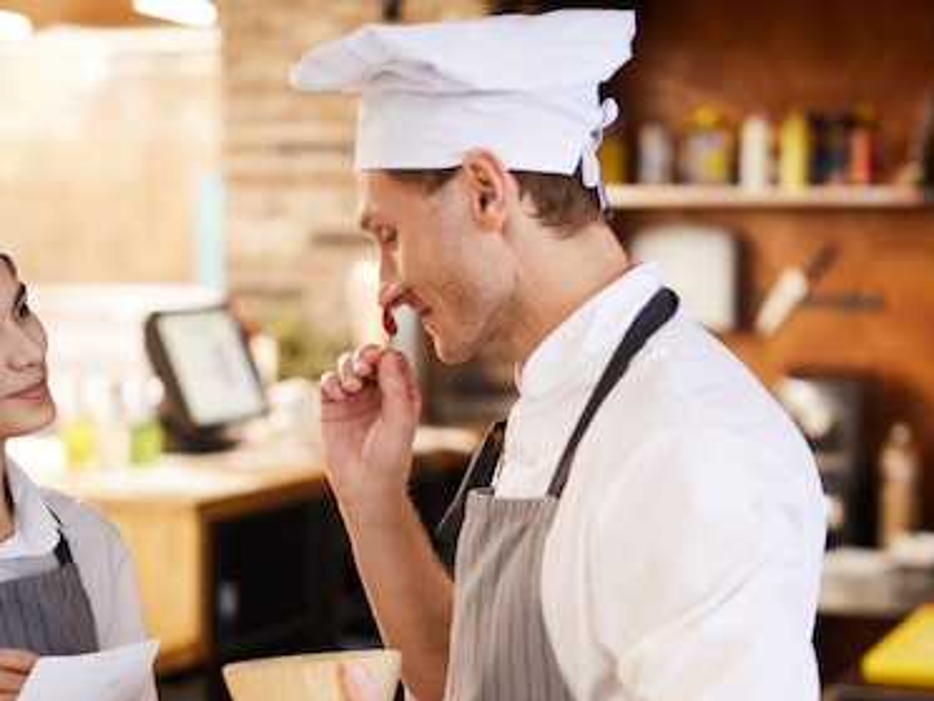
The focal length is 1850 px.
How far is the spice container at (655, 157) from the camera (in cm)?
608.6
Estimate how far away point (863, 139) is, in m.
5.85
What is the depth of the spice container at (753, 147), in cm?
594.9
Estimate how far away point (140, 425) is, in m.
5.26
